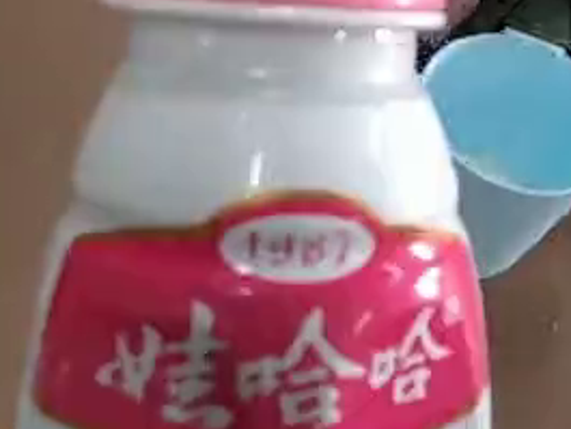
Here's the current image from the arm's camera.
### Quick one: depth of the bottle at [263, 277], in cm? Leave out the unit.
7.7

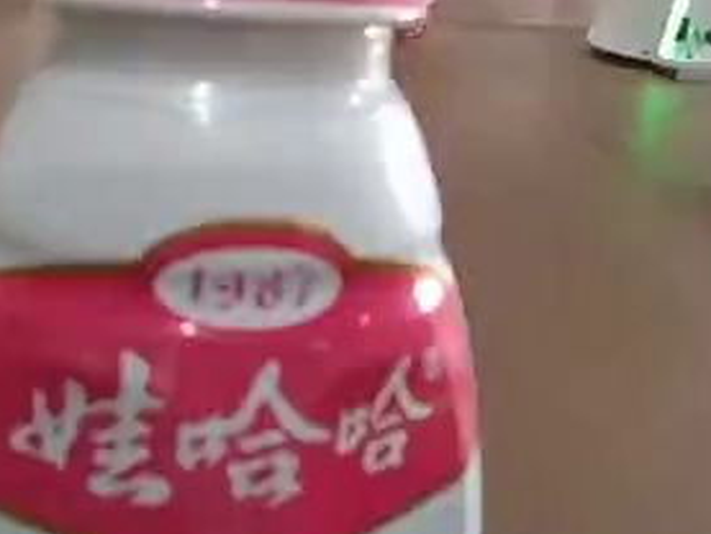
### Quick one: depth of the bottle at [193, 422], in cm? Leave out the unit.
7.7

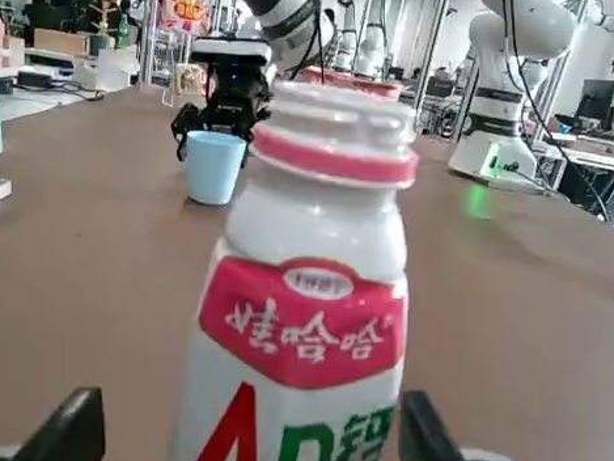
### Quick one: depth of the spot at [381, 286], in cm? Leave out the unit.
11.9

